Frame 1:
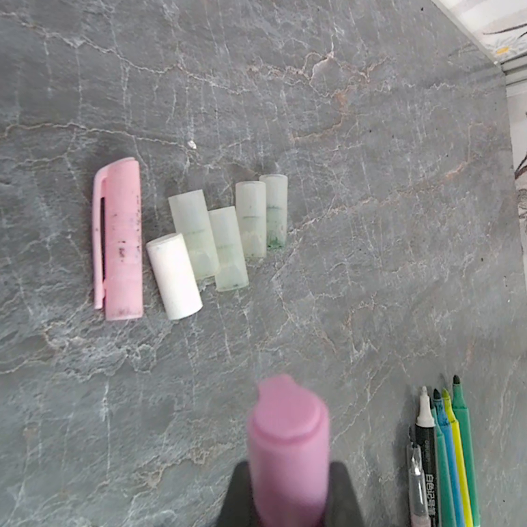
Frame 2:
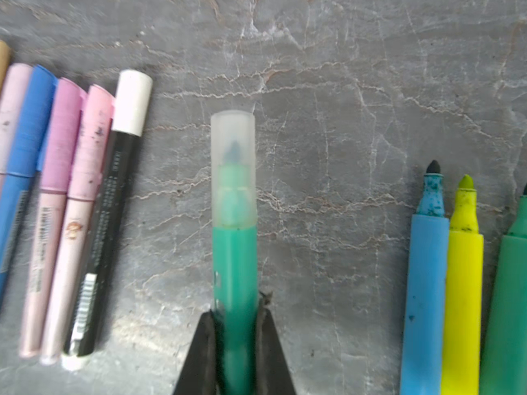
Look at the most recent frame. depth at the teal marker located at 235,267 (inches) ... 3.4
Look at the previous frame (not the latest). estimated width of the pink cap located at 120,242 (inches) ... 0.7
